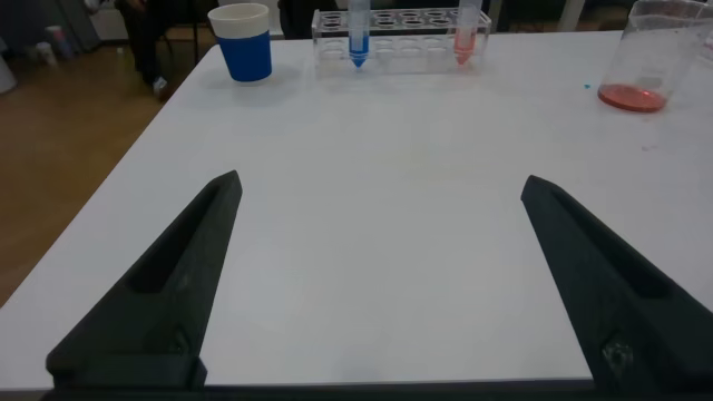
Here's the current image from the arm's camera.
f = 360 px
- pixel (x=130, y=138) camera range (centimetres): 175.2
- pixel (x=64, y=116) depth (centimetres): 194.7
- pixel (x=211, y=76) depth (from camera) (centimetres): 52.8
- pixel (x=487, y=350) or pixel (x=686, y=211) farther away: pixel (x=686, y=211)
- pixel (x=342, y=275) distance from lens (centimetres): 26.6
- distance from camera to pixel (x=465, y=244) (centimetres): 28.5
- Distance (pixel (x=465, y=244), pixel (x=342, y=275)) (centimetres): 10.1
